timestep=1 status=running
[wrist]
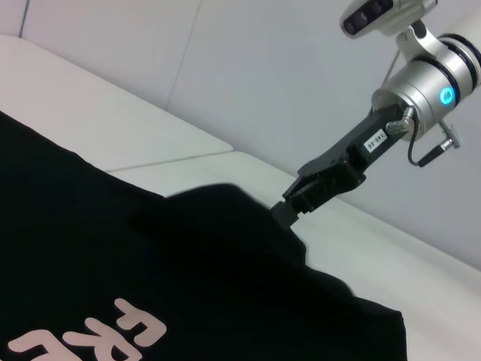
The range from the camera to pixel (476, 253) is 83.1cm.
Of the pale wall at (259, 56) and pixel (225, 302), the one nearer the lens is pixel (225, 302).
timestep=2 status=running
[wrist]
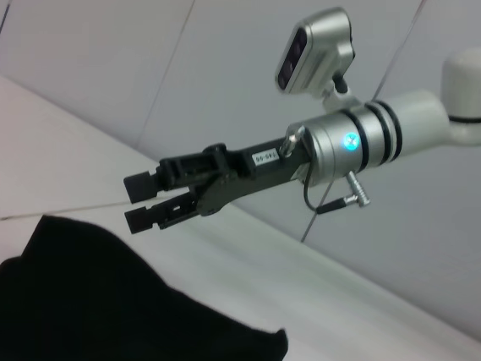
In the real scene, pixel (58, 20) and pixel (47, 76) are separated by 11.0cm, point to point.
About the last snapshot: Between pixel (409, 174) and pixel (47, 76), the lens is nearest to pixel (409, 174).
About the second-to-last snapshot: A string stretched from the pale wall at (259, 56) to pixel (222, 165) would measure 22.7cm.
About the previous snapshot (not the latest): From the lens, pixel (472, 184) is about 81.7cm away.
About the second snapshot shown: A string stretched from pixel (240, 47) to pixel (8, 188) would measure 47.6cm.
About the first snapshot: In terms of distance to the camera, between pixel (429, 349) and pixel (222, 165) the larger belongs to pixel (222, 165).
